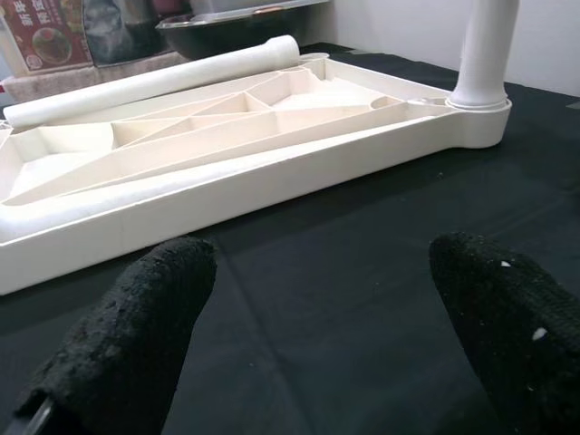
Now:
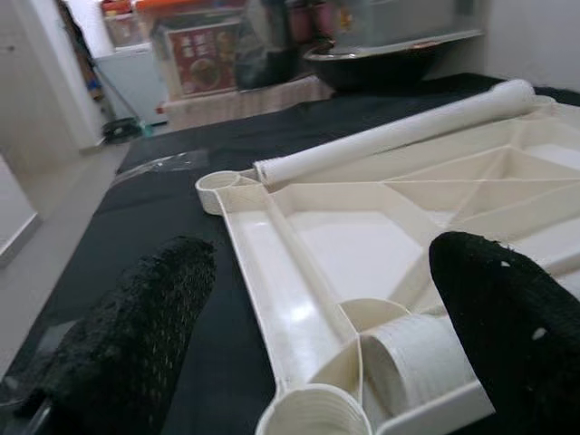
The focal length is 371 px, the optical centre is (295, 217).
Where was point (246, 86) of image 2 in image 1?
[104, 61]
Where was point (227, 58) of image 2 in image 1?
[76, 28]
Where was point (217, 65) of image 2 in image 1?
[66, 36]
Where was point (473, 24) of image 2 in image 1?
out of view
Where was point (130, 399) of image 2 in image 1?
on the gripper
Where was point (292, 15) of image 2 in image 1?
out of view
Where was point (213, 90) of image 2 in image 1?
[65, 65]
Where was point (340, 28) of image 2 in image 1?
out of view
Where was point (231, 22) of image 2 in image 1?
out of view
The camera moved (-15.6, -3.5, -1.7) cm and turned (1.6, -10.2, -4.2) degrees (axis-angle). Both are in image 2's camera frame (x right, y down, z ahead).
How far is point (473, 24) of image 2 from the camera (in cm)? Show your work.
In image 1: out of view, so can't triangulate
Depth by eye: about 80.5 cm
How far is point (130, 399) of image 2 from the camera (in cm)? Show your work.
In image 1: it moves with the camera, so can't triangulate
Depth by eye: about 6.0 cm
